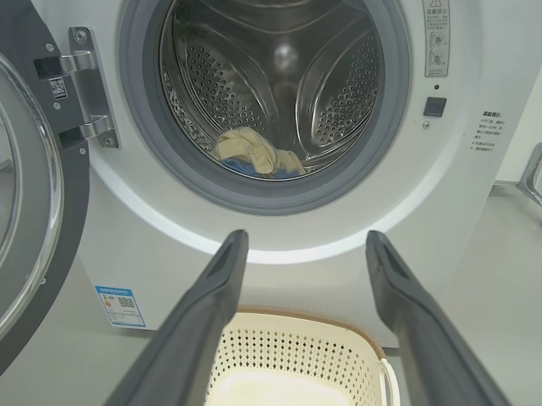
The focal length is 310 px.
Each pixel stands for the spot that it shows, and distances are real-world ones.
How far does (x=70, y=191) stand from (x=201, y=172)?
5.75 inches

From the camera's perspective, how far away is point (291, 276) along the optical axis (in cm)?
47.8

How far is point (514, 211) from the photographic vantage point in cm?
98.7

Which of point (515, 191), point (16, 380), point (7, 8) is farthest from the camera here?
point (515, 191)

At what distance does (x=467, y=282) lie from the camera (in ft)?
2.346

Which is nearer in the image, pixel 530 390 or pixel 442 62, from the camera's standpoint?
pixel 442 62

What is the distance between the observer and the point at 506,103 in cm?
29.8

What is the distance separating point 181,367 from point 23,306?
24.5 cm

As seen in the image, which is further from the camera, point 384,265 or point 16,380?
point 16,380

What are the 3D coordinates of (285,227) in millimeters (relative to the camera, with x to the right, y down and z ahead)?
(21, 37, 454)

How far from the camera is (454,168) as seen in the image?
0.345 meters

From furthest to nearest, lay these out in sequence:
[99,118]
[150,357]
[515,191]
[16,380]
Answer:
[515,191], [16,380], [99,118], [150,357]

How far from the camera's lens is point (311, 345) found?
50.8 centimetres

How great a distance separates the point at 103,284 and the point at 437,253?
538 millimetres

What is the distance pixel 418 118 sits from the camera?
337 mm

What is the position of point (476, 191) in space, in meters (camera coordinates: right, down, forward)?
(0.258, -0.014, 0.359)

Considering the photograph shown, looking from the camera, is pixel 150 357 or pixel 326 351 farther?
pixel 326 351

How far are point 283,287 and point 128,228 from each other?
0.808 ft

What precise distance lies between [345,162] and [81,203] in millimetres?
320

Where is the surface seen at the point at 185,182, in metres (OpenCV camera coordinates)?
(-0.114, -0.027, 0.428)

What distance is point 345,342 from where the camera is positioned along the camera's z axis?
1.556 feet

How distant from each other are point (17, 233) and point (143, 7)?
0.245 meters

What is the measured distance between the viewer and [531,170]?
0.991 metres
